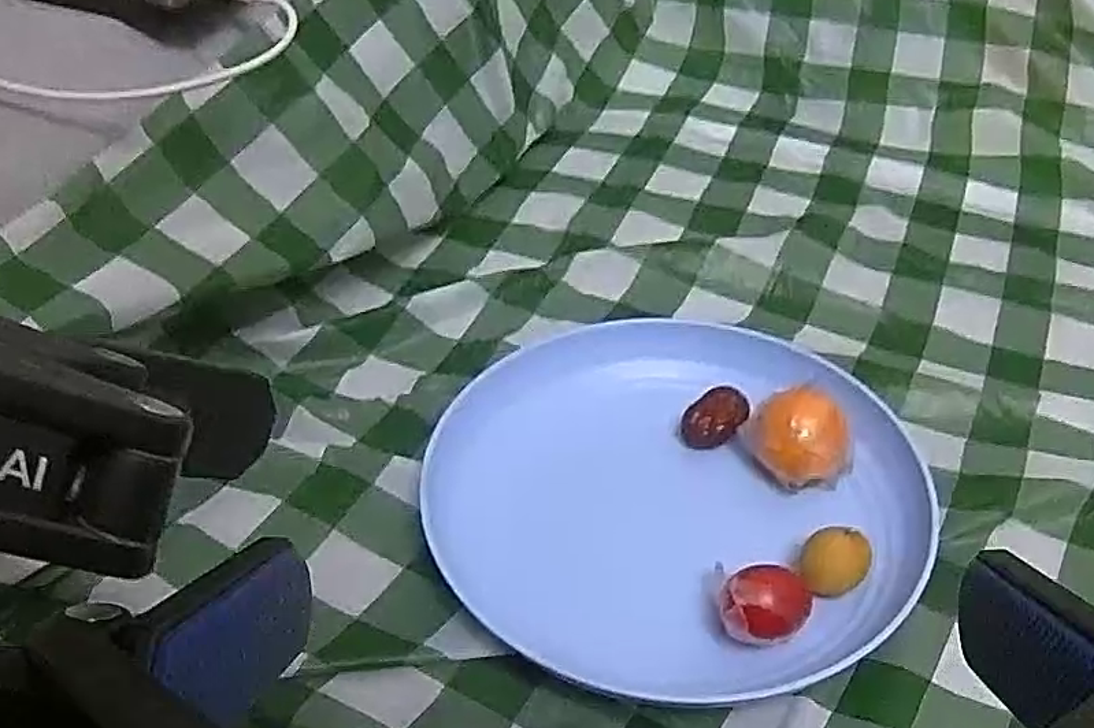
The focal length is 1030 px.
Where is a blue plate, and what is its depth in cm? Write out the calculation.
Location: (579, 530)
Edges: (421, 489), (937, 536)
Size in the image = sqrt((937 - 421)**2 + (536 - 489)**2) = 518 px
Real size ~ 19.7 cm
Distance from the camera = focal length * real size / size in the image = 1030 * 19.7 / 518 = 39.2 cm
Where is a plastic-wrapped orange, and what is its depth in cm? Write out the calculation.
Location: (800, 437)
Edges: (777, 393), (821, 482)
Size in the image = sqrt((821 - 777)**2 + (482 - 393)**2) = 99 px
Real size ~ 4.1 cm
Distance from the camera = focal length * real size / size in the image = 1030 * 4.1 / 99 = 42.7 cm
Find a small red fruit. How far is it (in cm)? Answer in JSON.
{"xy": [763, 604], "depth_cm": 34.0}
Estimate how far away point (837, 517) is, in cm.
39.9
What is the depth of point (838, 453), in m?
0.41
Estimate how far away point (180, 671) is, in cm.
9.0
